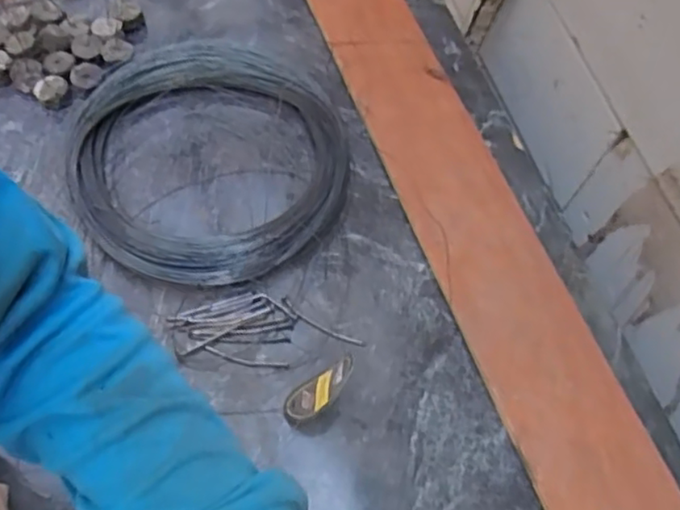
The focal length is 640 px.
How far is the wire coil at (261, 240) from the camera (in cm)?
69.4
